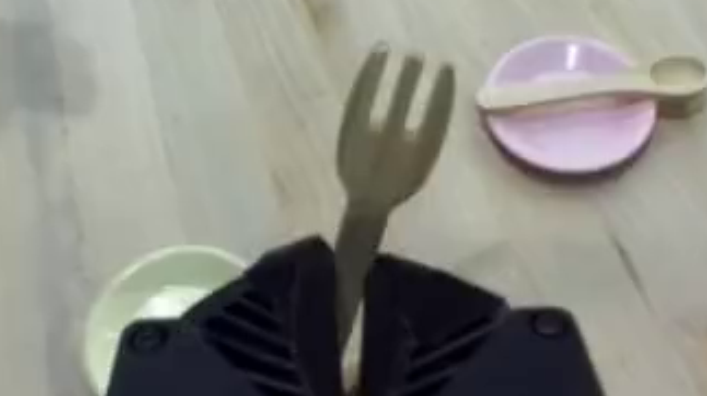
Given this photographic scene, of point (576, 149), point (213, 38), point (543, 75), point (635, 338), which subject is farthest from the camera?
point (213, 38)

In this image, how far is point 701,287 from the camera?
34.0 centimetres

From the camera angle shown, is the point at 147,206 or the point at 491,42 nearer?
the point at 147,206

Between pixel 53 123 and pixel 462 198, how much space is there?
0.210 m

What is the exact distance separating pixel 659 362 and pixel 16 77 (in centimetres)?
34.4

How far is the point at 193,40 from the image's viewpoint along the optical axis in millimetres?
426

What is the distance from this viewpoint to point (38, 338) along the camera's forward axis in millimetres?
348

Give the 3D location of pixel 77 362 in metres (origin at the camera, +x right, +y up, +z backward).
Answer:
(-0.118, -0.070, -0.341)

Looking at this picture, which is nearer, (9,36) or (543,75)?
(543,75)

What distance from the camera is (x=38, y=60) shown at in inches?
16.83

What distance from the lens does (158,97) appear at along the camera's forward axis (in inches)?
16.12

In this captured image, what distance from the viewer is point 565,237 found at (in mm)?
356

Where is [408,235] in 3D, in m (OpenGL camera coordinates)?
(0.024, -0.017, -0.361)

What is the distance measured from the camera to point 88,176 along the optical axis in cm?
38.8

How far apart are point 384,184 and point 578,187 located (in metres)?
0.198

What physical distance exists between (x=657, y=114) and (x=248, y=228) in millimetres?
201

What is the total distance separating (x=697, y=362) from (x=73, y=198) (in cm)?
28.6

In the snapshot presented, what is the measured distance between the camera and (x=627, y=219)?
1.174ft

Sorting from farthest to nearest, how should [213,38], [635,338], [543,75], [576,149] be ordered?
[213,38] > [543,75] > [576,149] > [635,338]

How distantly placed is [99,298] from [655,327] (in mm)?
234

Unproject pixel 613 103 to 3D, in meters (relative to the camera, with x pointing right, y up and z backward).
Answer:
(0.123, 0.045, -0.380)

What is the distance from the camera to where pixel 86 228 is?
0.374 meters
